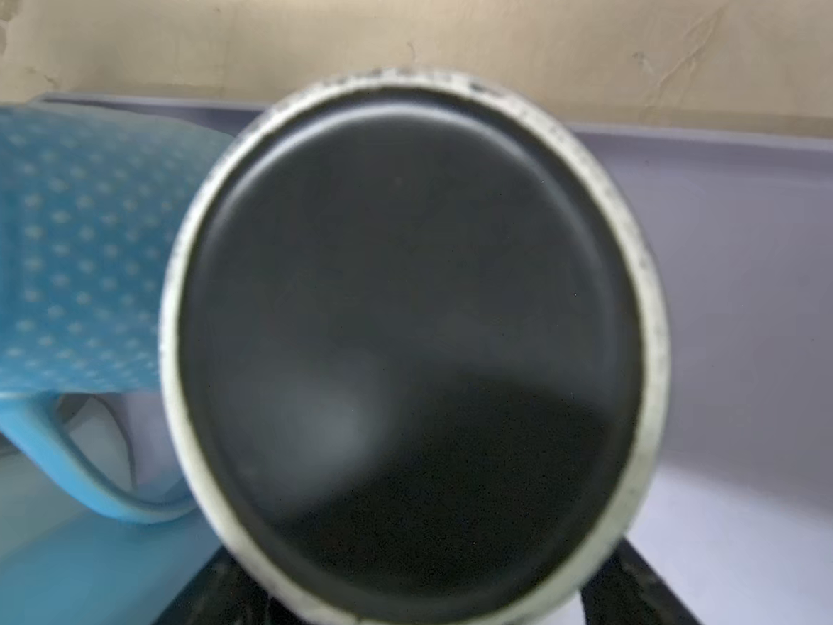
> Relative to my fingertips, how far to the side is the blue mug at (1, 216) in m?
left: 0.076 m
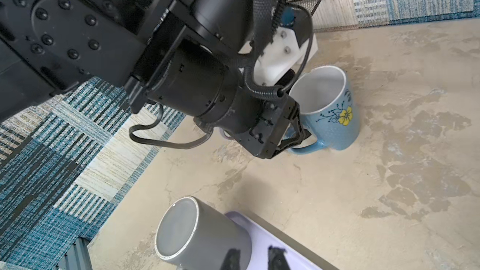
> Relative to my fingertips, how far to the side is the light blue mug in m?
right: 0.107 m
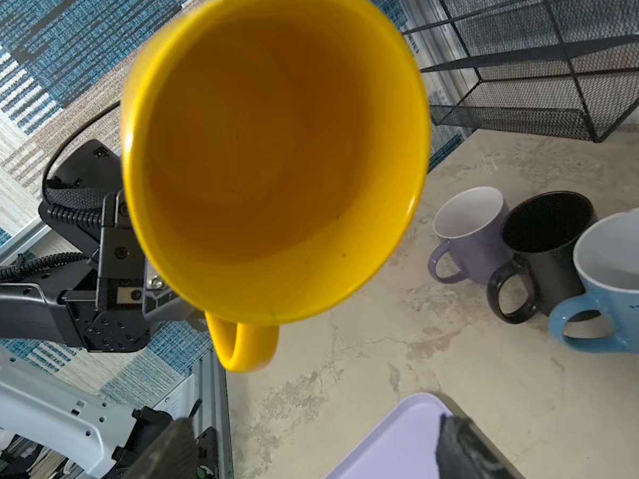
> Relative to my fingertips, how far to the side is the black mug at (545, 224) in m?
right: 0.248 m
